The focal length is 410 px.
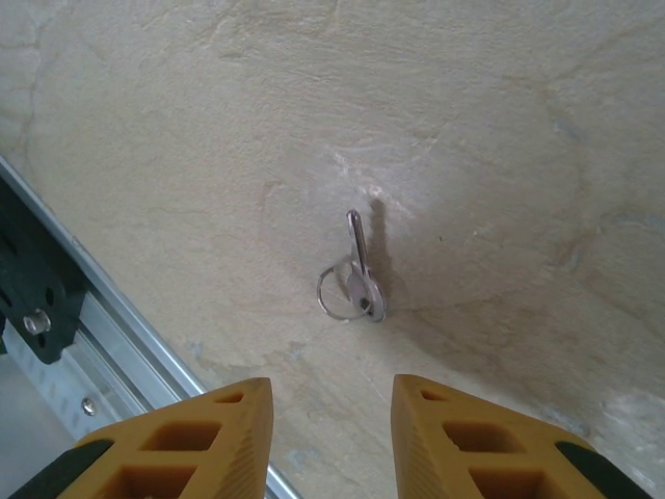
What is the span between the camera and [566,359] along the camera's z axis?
85 mm

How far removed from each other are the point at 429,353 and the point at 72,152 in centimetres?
15.3

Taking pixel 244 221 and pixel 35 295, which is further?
pixel 35 295

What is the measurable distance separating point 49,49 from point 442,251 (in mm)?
157

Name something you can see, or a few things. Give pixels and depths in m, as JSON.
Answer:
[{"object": "metal rail", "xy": [116, 340], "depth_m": 0.183}, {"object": "key", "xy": [358, 279], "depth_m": 0.106}]

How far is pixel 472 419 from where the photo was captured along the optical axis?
72mm

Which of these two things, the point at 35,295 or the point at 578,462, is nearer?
the point at 578,462

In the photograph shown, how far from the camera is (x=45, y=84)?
0.154 metres

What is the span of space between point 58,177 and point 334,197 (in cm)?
13.3

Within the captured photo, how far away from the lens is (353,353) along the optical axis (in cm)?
11.4

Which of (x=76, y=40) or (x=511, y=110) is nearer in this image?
(x=511, y=110)

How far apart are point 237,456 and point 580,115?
3.24 inches

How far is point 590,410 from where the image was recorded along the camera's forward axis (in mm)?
86

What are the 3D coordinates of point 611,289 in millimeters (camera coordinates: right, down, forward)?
(53, 8, 77)

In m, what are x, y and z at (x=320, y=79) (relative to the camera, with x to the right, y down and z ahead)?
(-0.003, -0.040, 0.096)

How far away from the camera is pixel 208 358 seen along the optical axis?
0.150m

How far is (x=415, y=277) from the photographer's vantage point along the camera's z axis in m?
0.098

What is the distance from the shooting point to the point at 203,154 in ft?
0.401
